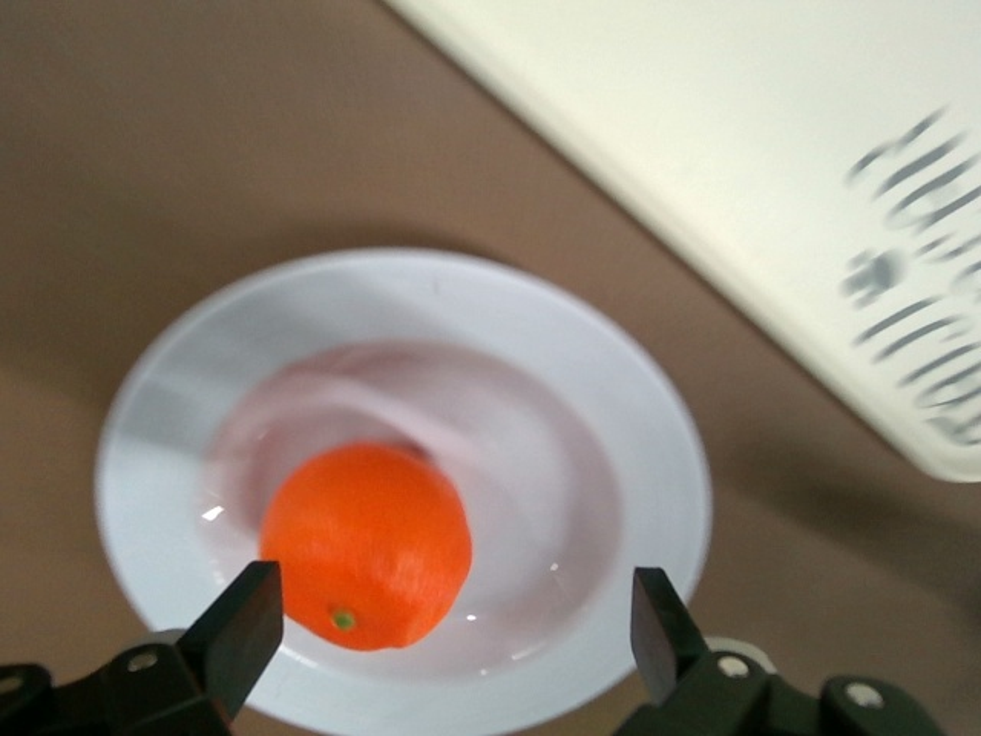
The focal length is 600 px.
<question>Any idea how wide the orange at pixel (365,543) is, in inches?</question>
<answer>Around 2.7 in, I'd say.</answer>
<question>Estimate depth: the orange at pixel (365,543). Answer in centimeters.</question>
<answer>The depth is 18.3 cm.</answer>
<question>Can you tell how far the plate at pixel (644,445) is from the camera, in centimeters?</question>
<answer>About 21.0 cm.</answer>
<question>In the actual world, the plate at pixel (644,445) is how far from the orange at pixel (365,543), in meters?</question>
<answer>Looks like 0.100 m.</answer>
